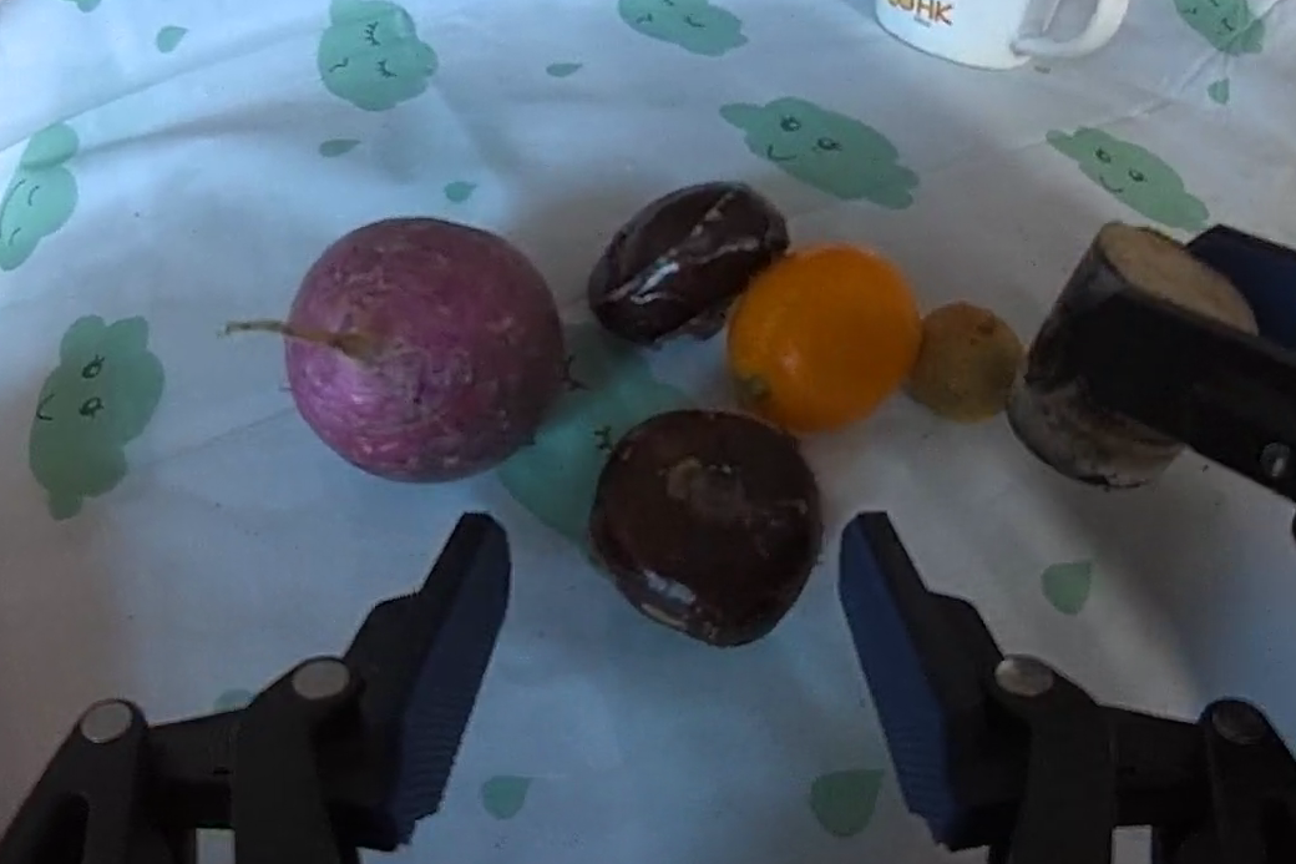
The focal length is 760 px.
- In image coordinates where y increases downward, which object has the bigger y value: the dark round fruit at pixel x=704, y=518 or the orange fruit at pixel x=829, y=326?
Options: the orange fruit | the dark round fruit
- the dark round fruit
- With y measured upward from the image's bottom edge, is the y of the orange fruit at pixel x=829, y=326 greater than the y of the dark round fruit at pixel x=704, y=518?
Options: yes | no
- yes
